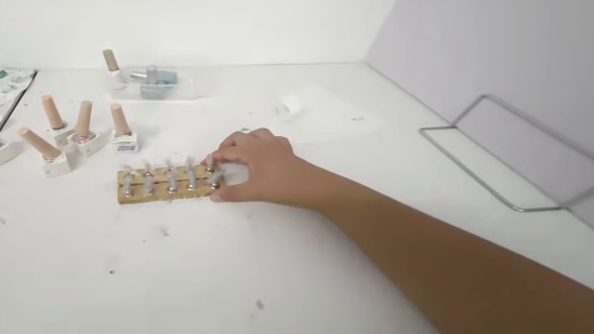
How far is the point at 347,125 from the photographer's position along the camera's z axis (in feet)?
1.667

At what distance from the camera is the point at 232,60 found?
57.0cm

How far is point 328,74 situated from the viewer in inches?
23.74

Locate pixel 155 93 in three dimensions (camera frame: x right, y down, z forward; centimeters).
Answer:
(-18.9, -12.8, 45.1)

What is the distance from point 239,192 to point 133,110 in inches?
8.76

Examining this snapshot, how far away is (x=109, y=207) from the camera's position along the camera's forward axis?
332mm

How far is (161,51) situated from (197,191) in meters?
0.337

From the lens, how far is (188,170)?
36.3cm

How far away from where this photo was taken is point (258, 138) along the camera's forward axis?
0.409 m

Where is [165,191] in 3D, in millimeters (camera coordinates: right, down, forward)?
(-131, 40, 355)

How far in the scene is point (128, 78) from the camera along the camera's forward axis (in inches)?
19.07

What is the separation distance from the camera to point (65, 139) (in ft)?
1.160

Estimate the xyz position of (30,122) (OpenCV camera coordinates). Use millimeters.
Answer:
(-351, -63, 381)

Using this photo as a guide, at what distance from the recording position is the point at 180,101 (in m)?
0.470
